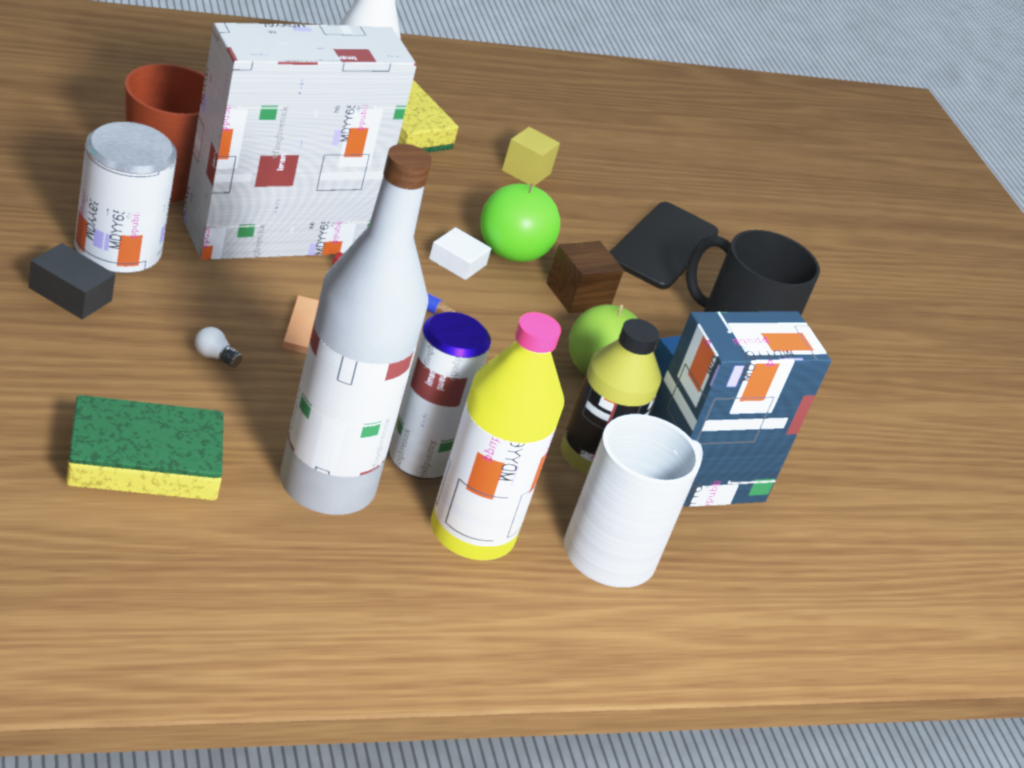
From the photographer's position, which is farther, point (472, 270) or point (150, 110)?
point (472, 270)

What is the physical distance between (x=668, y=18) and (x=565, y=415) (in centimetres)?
296.3

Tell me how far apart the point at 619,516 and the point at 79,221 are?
0.532m

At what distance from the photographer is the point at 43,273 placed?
141.8cm

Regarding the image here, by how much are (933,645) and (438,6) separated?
114.20 inches

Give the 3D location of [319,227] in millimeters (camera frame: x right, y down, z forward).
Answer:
(-172, -140, 1551)

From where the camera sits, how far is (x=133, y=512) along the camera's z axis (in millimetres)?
1270

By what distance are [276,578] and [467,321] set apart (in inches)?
9.53

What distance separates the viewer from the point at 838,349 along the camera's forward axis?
166.6 centimetres

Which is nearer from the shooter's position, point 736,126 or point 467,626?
point 467,626

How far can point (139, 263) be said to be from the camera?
147.7cm

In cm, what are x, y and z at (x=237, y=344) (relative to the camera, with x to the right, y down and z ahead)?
(-22.9, -3.3, 144.7)

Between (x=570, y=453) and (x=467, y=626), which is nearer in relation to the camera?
(x=467, y=626)

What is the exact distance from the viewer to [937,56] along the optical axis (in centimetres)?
450.5

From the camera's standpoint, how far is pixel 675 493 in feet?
4.210

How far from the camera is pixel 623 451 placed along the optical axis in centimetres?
134.4

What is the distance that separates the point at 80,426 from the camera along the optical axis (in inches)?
50.50
